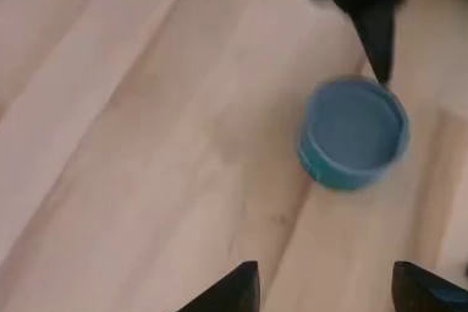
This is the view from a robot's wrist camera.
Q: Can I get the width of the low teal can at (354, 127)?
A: 2.5in
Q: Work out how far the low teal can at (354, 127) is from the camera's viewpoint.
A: 9.7in
